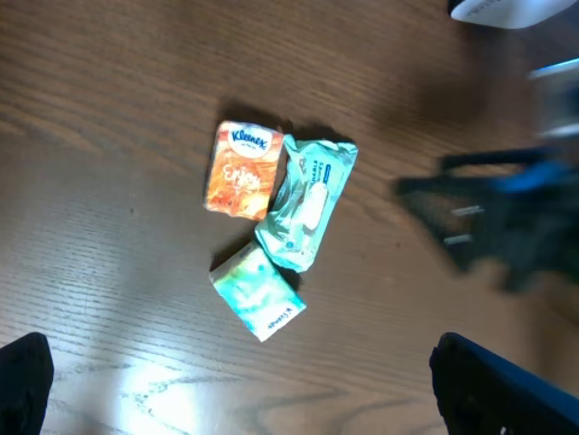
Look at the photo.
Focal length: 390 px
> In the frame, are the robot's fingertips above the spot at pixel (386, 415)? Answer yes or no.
yes
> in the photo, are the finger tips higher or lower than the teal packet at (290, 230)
lower
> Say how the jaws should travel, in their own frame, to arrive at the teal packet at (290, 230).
4.3 cm right, 8.1 cm down, 22.0 cm forward
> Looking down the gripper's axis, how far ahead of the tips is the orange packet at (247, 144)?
around 23.4 cm
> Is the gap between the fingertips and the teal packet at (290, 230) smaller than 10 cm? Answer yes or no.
no
